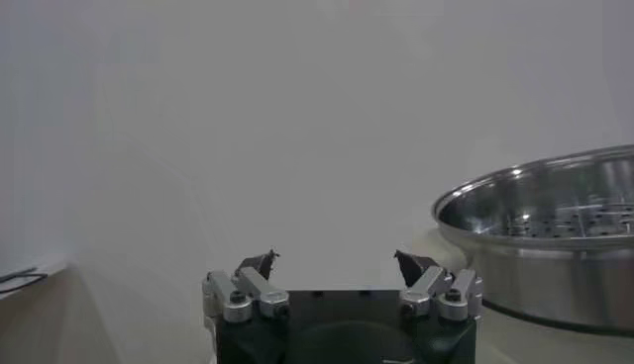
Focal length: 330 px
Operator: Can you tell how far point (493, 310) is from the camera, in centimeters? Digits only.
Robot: 30.6
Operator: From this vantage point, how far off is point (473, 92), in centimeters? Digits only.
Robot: 59.5
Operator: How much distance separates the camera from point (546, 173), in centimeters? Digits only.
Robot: 42.7
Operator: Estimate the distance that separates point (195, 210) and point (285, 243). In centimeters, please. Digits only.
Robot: 18.8
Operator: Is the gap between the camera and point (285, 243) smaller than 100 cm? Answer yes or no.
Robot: yes
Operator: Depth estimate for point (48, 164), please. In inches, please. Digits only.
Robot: 24.4
